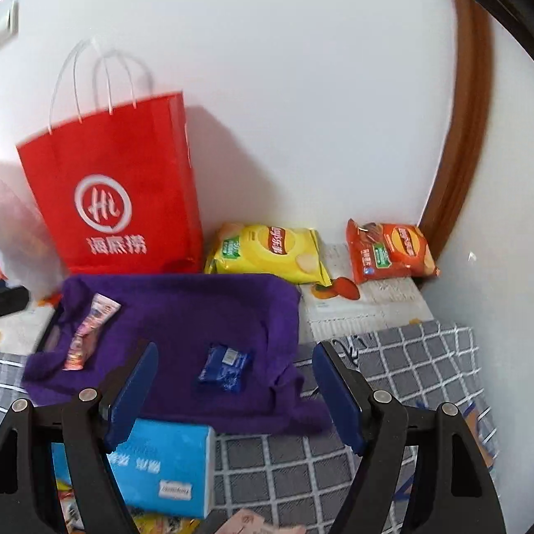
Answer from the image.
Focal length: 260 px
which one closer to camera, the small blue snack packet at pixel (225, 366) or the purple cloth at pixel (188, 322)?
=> the small blue snack packet
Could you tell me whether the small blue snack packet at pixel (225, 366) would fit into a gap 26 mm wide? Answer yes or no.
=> no
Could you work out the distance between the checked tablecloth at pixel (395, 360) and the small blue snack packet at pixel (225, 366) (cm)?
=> 22.2 cm
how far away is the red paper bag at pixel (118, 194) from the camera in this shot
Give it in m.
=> 0.276 m
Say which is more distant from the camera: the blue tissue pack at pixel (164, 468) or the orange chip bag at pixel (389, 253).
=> the orange chip bag
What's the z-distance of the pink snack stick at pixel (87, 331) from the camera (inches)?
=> 11.8 in
